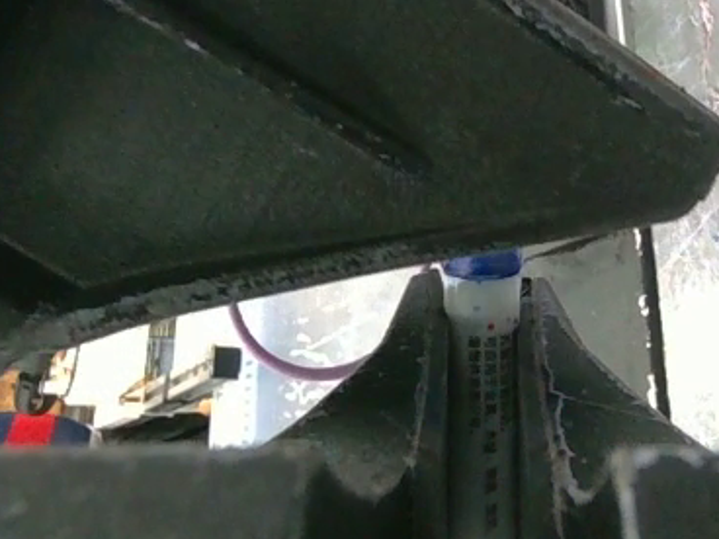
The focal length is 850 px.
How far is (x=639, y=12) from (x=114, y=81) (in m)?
0.330

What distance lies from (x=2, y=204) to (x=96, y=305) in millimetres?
15

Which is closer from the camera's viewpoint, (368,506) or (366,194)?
(368,506)

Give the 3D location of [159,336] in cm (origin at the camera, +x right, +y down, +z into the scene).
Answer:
(-21.3, 7.1, 98.2)

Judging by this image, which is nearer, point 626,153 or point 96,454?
point 96,454

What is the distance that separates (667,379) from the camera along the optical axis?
33.1 centimetres

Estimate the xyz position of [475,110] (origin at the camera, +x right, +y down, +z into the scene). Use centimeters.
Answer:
(1.3, -1.8, 9.5)

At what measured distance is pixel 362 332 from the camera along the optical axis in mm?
577

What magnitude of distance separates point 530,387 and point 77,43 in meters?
0.061

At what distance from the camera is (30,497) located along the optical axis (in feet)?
0.121

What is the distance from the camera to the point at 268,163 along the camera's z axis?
9.7 cm

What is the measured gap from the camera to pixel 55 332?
98mm

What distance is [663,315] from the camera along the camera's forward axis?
1.102ft

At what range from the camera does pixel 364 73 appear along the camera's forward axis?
94mm

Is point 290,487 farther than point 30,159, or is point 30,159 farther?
point 30,159

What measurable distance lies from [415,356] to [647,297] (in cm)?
26.6

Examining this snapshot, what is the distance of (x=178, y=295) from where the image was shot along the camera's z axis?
3.91 inches

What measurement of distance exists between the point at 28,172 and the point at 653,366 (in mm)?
291

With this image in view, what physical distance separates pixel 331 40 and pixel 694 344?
0.268m

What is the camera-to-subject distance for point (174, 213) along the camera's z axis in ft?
0.327

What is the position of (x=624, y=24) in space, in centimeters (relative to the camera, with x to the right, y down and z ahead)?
(12.4, -11.5, 37.7)
